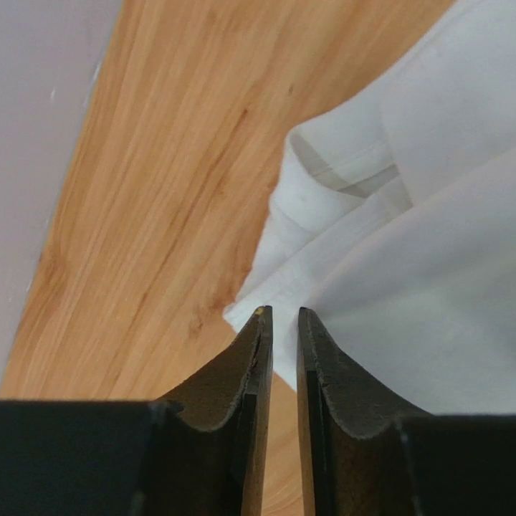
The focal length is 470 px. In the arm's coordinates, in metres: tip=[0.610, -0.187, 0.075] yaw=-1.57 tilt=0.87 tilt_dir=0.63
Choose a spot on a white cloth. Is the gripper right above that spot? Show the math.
White cloth: pixel (502, 230)
Where the gripper would land: (360, 287)
Error right in the picture: about 0.056 m
Error up in the picture: about 0.031 m
Picture right, in the arm's axes = (cos(yaw), sin(yaw)) = (cos(-1.57), sin(-1.57)) = (0.001, -1.000)
Picture up, in the arm's axes = (-sin(yaw), cos(yaw)) = (1.000, 0.001)
Move = error right * picture right + error up * picture up = 0.056 * (0.001, -1.000) + 0.031 * (1.000, 0.001) = (0.031, -0.056) m
Target = tip + move = (0.610, -0.187) + (0.031, -0.056) = (0.641, -0.243) m
Distance to move = sqrt(0.031^2 + (-0.056)^2) = 0.064 m
Lined up (within 0.02 m)? 0.064 >= 0.02, so no
